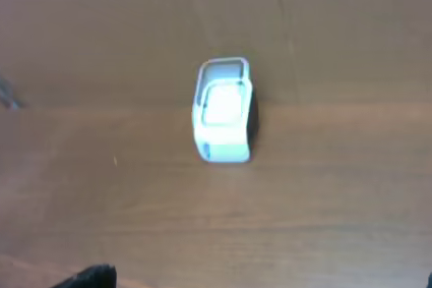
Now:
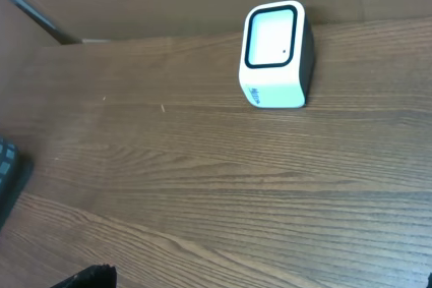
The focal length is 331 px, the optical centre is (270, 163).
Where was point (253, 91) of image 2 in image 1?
[205, 144]
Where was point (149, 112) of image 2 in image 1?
[100, 165]
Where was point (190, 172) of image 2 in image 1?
[137, 216]
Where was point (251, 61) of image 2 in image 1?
[206, 120]
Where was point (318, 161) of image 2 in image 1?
[259, 203]
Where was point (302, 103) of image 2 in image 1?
[247, 158]
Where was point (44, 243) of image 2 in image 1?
out of view
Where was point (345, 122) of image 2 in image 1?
[282, 173]
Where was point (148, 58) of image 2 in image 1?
[104, 121]
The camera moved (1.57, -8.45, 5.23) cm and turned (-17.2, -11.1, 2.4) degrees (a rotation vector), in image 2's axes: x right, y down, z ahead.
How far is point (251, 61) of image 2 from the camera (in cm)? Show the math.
In image 1: (206, 120)
Lens distortion: small
Without the rotation = (206, 120) rotated by (17.2, 11.1, -2.4) degrees = (265, 15)
Shift in y = 15 - 61 = -46 px
Pixels from centre = 15 - 163 = -148 px
Depth = (focal length · move down - pixels from centre · move ahead) / shift = (331 · (-8.45) - (-148) · 5.23) / (-46) = (-2796.95 - (-774.04)) / (-46) = -2022.91 / (-46) = 44.0 cm
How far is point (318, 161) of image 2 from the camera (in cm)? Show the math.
In image 1: (259, 203)
Lens distortion: small
Without the rotation = (259, 203) rotated by (17.2, 11.1, -2.4) degrees = (324, 101)
Shift in y = 101 - 161 = -60 px
Pixels from centre = 101 - 163 = -62 px
Depth = (focal length · move down - pixels from centre · move ahead) / shift = (331 · (-8.45) - (-62) · 5.23) / (-60) = (-2796.95 - (-324.26)) / (-60) = -2472.69 / (-60) = 41.2 cm
